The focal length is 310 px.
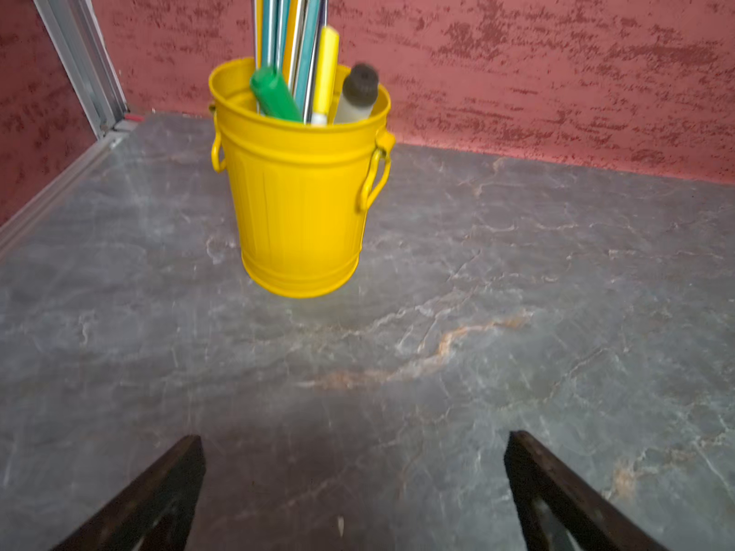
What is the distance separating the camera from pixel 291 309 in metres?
0.21

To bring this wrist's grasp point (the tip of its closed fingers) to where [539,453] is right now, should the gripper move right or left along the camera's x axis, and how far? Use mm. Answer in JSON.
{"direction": "right", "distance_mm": 49}

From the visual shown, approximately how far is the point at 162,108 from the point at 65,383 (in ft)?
1.18

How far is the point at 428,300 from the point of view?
9.31 inches

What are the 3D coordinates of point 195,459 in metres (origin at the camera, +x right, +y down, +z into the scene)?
(-0.051, 0.051, 0.090)

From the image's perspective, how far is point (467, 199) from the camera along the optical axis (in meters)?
0.34

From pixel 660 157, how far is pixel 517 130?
0.23m

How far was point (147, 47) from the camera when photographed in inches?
13.51

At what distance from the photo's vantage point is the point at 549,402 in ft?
0.65

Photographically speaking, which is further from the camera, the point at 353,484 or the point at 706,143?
the point at 706,143

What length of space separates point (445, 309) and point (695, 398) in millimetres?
172

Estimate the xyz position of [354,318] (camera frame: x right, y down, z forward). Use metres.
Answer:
(-0.010, 0.028, 0.215)

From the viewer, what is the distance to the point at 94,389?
0.524 ft

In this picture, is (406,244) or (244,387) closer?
(244,387)

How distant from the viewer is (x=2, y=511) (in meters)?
0.12

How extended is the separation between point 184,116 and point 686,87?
608mm

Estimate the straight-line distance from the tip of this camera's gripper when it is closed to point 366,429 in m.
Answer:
0.08

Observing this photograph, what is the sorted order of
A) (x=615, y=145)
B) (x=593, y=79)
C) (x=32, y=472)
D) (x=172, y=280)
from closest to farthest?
1. (x=32, y=472)
2. (x=172, y=280)
3. (x=593, y=79)
4. (x=615, y=145)

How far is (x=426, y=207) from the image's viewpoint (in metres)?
0.31

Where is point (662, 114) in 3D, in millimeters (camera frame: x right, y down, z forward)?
(380, -196, 414)

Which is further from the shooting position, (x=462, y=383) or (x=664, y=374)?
(x=664, y=374)

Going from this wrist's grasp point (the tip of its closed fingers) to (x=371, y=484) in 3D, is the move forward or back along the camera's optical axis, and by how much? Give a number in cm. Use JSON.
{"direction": "forward", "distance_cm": 5.9}

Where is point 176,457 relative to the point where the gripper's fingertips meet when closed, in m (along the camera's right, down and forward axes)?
(-0.047, -0.004, -0.015)

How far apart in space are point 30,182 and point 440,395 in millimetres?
428

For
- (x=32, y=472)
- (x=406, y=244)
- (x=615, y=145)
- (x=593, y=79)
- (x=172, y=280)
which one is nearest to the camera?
(x=32, y=472)

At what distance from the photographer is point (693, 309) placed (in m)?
0.28

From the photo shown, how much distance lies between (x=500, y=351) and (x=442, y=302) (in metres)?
0.05
